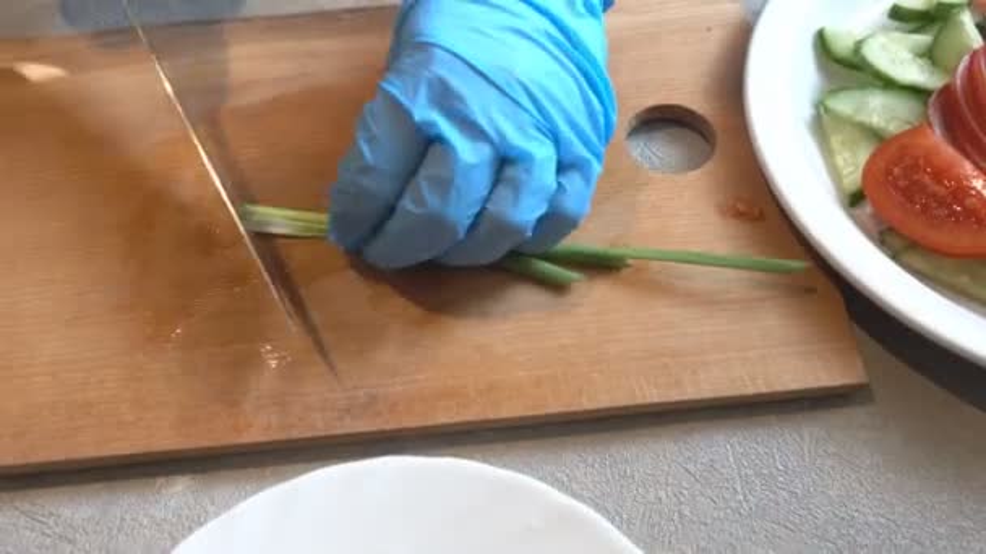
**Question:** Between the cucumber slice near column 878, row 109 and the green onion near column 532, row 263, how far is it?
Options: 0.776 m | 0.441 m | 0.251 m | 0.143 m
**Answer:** 0.143 m

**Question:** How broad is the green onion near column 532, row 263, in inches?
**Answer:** 0.3 in

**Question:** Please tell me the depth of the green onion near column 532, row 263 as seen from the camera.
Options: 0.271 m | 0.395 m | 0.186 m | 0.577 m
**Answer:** 0.577 m

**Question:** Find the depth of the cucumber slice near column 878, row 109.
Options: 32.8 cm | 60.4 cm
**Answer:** 60.4 cm

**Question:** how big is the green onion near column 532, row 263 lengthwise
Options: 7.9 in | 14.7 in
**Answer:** 7.9 in

